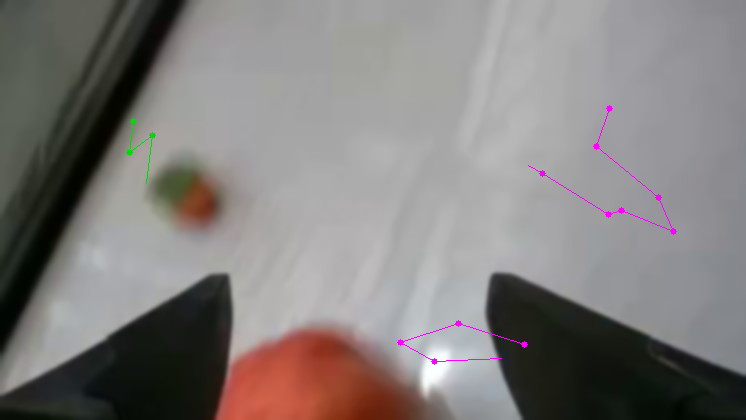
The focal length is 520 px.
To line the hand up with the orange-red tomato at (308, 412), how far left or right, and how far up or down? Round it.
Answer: Left 1 centimetre; down 6 centimetres
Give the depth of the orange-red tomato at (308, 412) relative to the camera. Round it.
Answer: Approx. 17 centimetres
